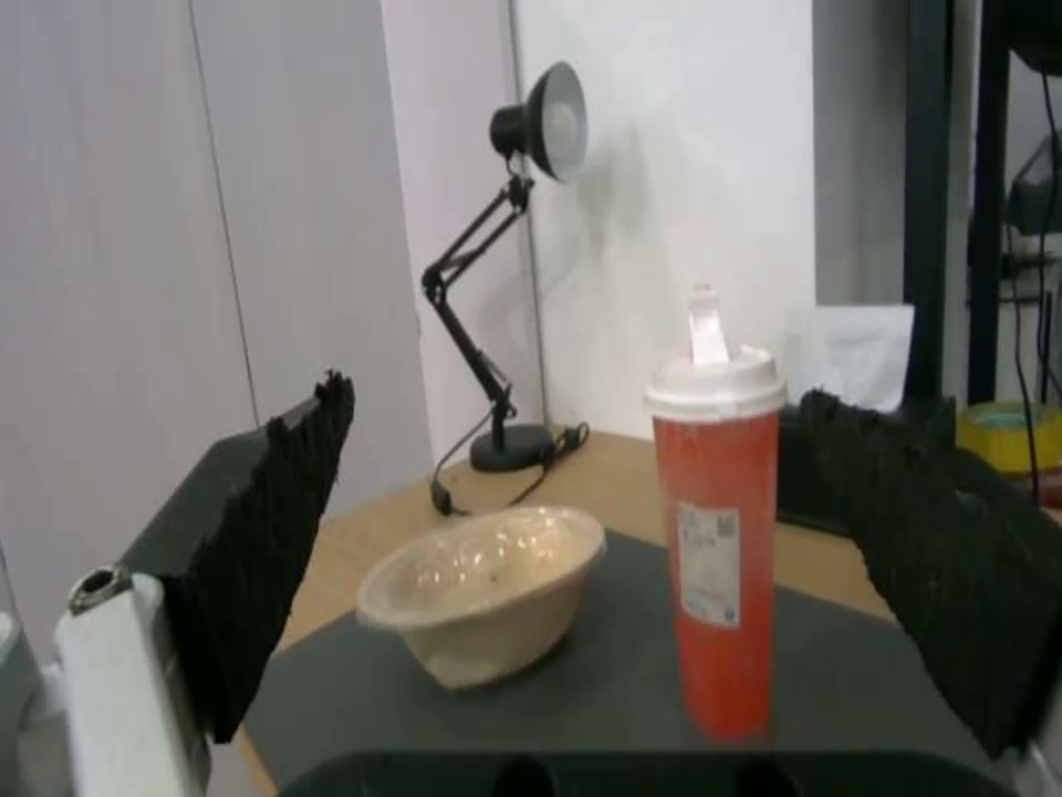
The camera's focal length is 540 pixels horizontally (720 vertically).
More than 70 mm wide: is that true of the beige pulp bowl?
yes
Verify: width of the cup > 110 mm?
no
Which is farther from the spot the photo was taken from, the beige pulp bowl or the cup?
the beige pulp bowl
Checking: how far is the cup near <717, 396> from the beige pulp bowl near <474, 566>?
284 mm
